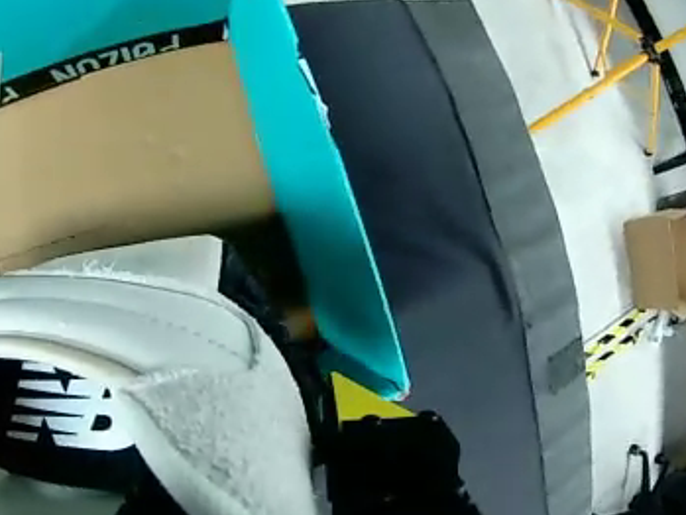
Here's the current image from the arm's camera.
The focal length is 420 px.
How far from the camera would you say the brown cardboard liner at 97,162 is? Its depth is about 28.5 cm.
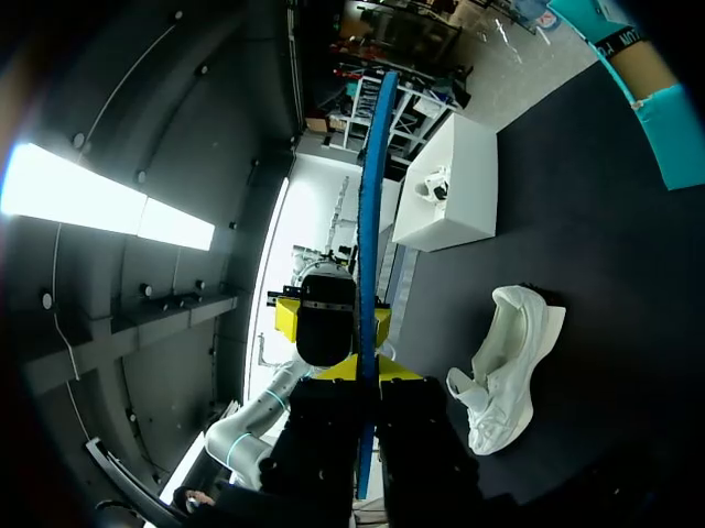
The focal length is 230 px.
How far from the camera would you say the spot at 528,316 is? Its depth is about 24.9 cm.
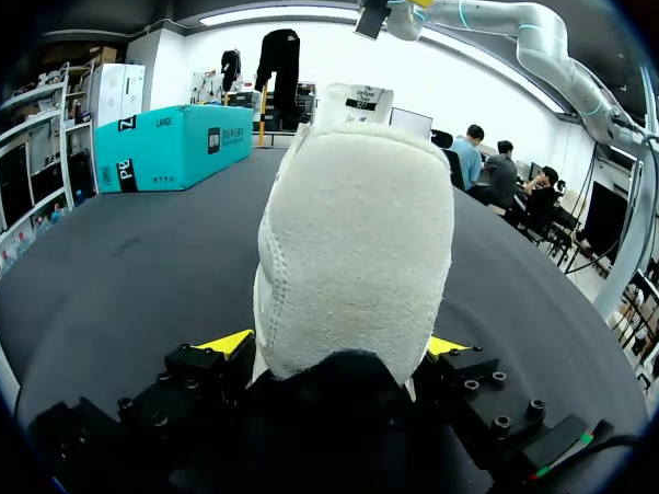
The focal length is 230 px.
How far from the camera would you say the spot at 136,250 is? Its depth is about 18.4 cm.
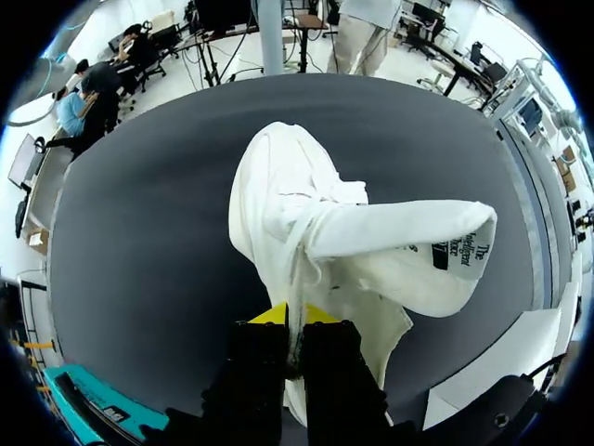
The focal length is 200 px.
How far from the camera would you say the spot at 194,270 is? Its depth is about 23.5 cm.
